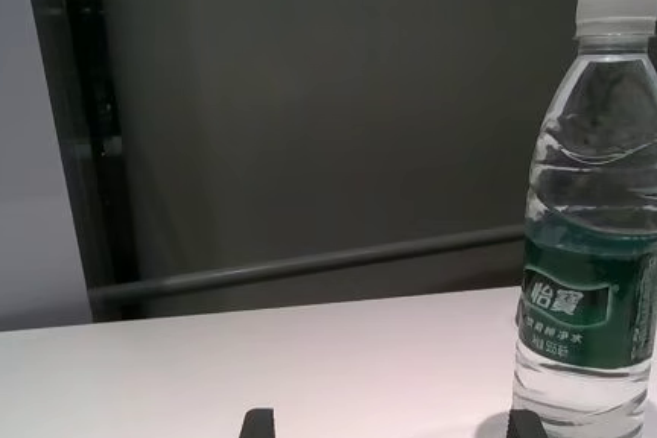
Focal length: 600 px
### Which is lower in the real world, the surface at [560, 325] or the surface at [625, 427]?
The surface at [625, 427].

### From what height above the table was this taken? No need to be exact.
Approx. 19 centimeters.

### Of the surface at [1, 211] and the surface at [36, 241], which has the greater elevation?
The surface at [1, 211].

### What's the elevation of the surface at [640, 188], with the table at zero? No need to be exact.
Approx. 14 centimeters.

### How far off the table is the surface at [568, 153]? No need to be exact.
Approx. 16 centimeters.

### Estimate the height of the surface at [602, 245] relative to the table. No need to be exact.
Approx. 12 centimeters.

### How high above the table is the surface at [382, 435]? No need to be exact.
Approx. 0 centimeters.

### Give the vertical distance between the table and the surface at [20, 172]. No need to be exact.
Approx. 12 centimeters.

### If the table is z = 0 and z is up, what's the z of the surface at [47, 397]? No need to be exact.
Approx. 0 centimeters.

